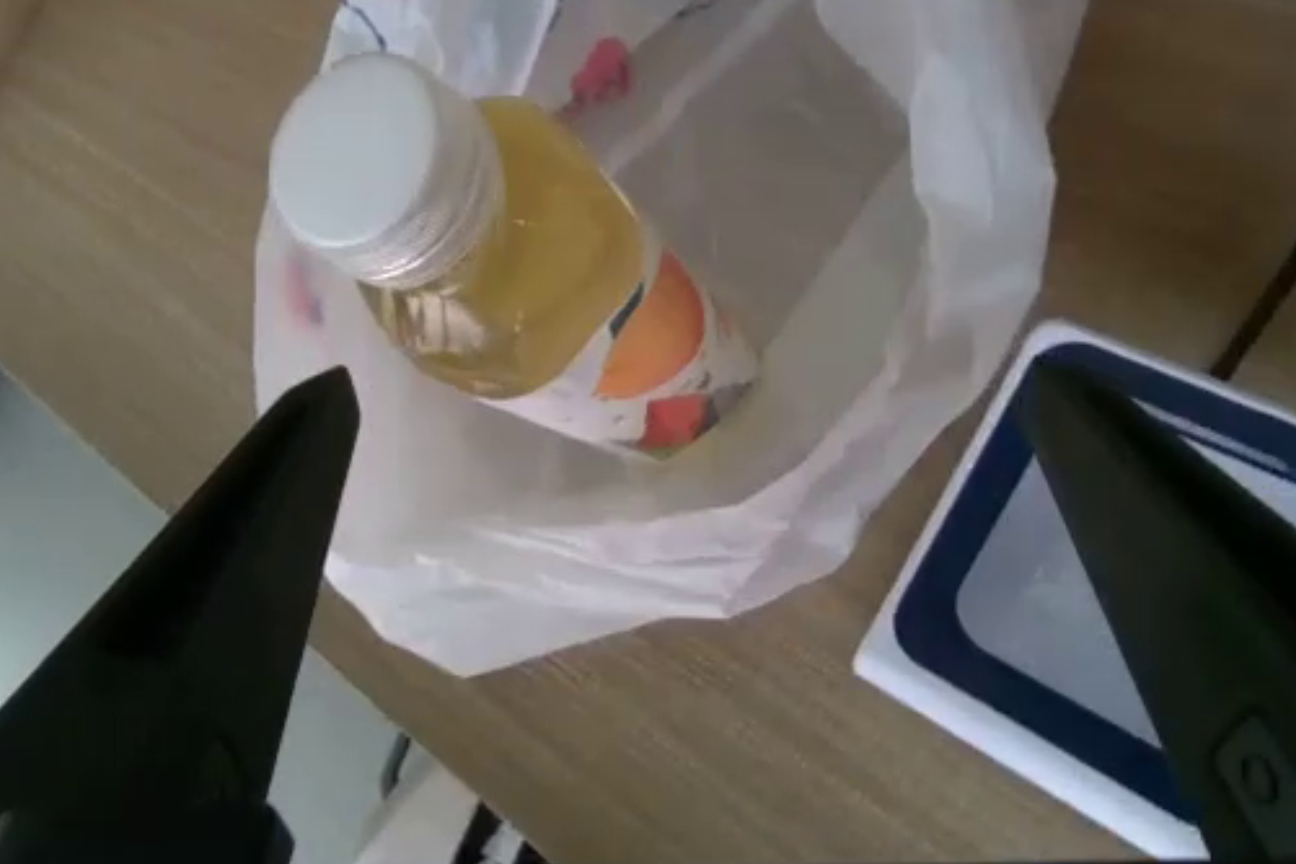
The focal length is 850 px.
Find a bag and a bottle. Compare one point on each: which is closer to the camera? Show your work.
Bag: at (808, 109), depth ~ 28.9 cm
Bottle: at (441, 190), depth ~ 14.7 cm
Comparison: 14.7 < 28.9
Closer to the camera: bottle
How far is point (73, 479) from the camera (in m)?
1.452
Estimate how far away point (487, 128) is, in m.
0.156
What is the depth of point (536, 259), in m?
0.170
